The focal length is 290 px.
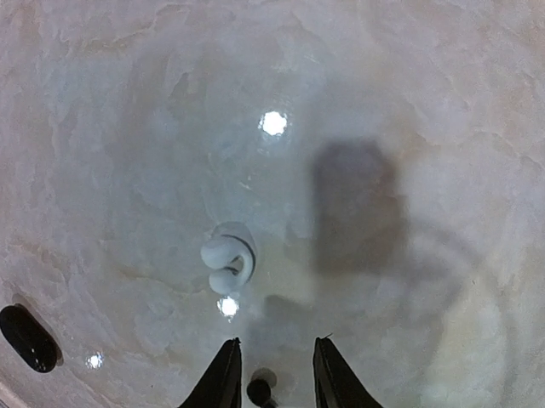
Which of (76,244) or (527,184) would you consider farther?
(76,244)

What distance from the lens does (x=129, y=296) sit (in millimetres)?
150

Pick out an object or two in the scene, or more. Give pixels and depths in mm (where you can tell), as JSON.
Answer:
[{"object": "white earbud", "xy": [228, 262], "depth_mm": 135}, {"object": "black oval case", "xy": [27, 337]}, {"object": "black earbud", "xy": [259, 392], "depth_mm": 144}]

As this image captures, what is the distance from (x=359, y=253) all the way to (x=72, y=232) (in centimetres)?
16.5

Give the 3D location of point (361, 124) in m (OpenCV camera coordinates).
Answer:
(0.038, -0.034, 0.121)

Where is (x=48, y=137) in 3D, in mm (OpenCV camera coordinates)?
(-143, -42, 142)

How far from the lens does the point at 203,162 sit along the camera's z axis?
0.13m

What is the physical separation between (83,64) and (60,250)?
0.12m

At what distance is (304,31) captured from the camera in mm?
117

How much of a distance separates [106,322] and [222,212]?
114 millimetres

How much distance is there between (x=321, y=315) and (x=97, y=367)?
0.571ft

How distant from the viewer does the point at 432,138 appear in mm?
117

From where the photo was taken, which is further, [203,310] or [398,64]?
[203,310]

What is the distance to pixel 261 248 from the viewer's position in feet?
0.44

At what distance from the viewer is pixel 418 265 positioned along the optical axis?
0.13 m

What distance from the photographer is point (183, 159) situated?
133mm

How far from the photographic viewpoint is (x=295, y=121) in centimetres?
12.4
